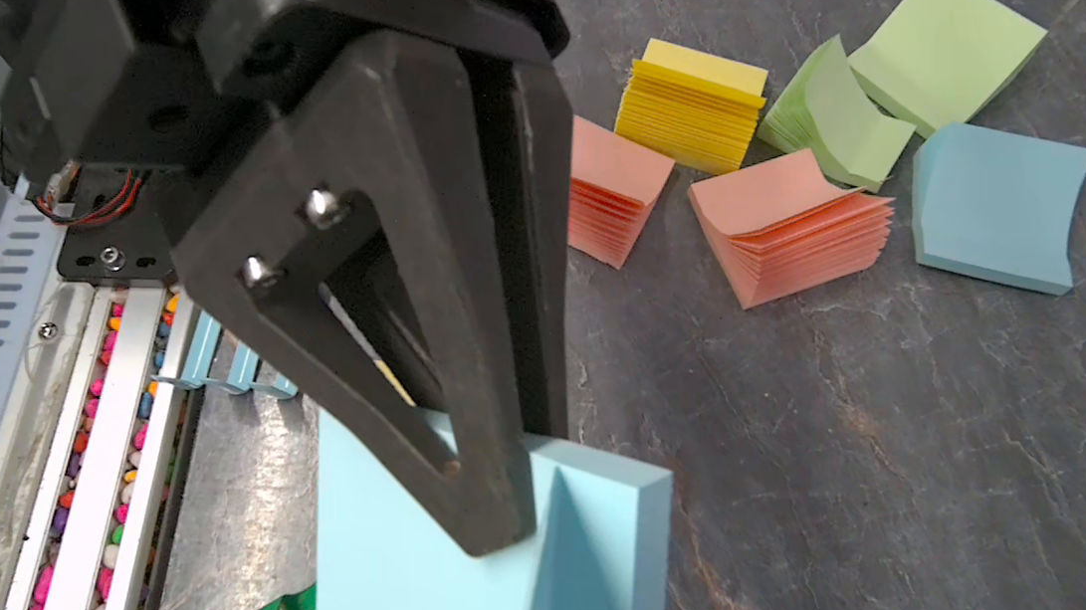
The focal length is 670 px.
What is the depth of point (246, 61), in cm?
9.9
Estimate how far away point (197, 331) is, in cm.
35.8
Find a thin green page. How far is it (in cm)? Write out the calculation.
Position in the image: (952, 42)
Edges: (897, 8), (993, 96)
Span in the image = sqrt((993 - 897)^2 + (96 - 8)^2) = 130 px
Physical span: about 7.6 cm
Depth = focal length * physical span / span in the image = 670 * 7.6 / 130 = 39.2 cm
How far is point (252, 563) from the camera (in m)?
0.321
